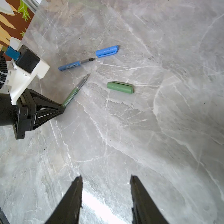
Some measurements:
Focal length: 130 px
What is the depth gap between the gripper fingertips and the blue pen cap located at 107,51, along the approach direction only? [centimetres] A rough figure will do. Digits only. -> 26
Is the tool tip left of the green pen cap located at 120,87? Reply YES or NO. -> YES
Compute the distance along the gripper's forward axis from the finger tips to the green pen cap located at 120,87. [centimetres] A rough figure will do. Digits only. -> 18
